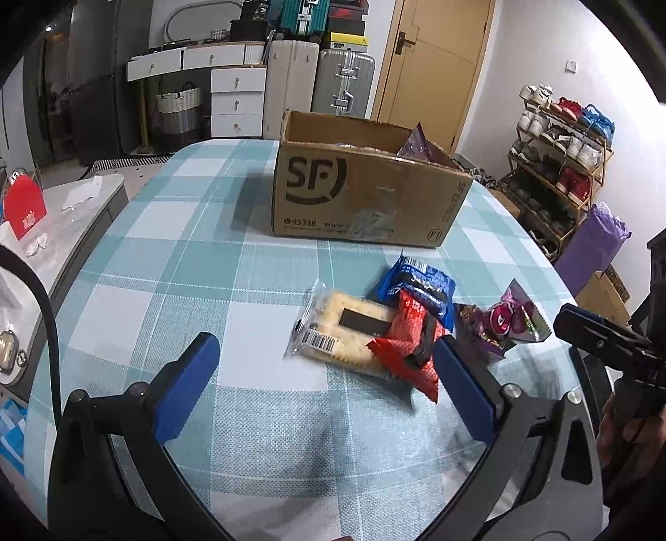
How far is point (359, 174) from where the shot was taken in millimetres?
217

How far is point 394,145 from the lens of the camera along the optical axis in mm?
338

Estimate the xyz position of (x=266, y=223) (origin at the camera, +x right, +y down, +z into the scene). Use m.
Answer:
(-0.068, -0.042, 0.279)

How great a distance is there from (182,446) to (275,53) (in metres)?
1.709

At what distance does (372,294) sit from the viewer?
22.8cm

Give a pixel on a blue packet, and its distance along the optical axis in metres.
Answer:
[421, 283], 0.206 metres

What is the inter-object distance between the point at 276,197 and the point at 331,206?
0.053 metres

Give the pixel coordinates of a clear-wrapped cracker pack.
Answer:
(337, 329)

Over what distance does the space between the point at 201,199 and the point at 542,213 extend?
1.714 metres

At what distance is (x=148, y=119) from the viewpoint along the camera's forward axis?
4.406ft

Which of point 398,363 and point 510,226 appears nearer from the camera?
point 398,363

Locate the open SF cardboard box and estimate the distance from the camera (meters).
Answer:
[358,196], 0.234 meters

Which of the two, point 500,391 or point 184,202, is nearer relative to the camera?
point 500,391

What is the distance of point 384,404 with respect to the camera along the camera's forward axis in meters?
0.156

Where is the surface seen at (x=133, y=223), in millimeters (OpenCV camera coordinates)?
(-235, -45, 244)

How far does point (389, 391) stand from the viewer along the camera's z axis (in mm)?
164

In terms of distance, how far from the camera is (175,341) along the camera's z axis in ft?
0.531

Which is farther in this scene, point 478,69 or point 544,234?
point 478,69

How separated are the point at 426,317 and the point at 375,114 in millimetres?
2277

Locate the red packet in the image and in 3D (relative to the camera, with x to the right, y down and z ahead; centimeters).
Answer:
(410, 354), at (5.0, 5.6, 14.1)

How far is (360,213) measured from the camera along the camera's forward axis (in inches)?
9.72
